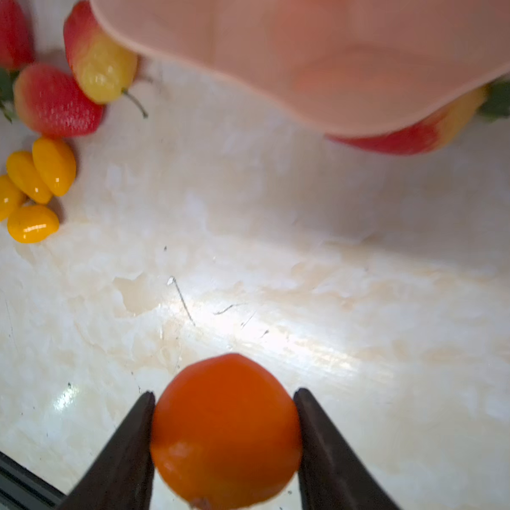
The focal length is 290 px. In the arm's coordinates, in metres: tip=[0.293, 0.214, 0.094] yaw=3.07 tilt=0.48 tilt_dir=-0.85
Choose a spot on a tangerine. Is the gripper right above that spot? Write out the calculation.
Tangerine: at (226, 432)
Where the gripper would land: (229, 409)
Offset right in the picture ≈ 0.007 m
Offset up in the picture ≈ 0.010 m, after correcting for the viewing angle (in raw pixels, the point is below the landing spot)
Picture right, in the arm's axes = (cos(yaw), sin(yaw)) = (cos(3.07), sin(3.07)) = (-0.997, 0.072)
Picture up, in the arm's axes = (-sin(yaw), cos(yaw)) = (-0.072, -0.997)
Move = offset right × picture right + offset up × picture up = 0.007 × (-0.997, 0.072) + 0.010 × (-0.072, -0.997) = (-0.008, -0.009) m
Goal = tip + move = (0.293, 0.214) + (-0.008, -0.009) = (0.285, 0.205) m
Distance to move = √((-0.008)² + (-0.009)²) = 0.012 m
Lined up (within 0.02 m)? 0.012 < 0.02, so yes
